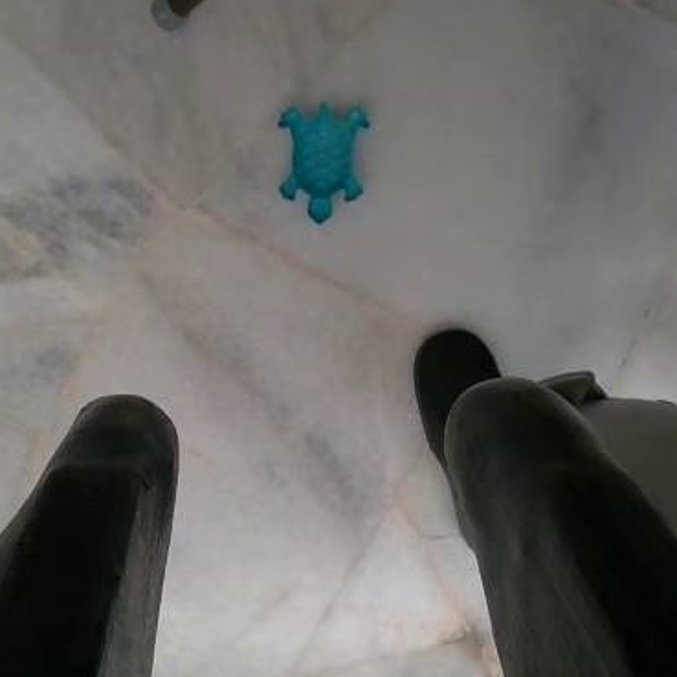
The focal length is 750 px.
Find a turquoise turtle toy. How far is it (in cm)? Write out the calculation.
Pixel: (320, 156)
Opposite edges: (324, 103), (327, 219)
Size in pixels = √((327 − 324)² + (219 − 103)²) = 116 px
True size ≈ 8.9 cm
Distance = focal length × true size ÷ size in pixels = 750 × 8.9 ÷ 116 = 57.5 cm
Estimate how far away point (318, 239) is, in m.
0.616
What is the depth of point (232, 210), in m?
0.623
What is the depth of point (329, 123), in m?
0.585
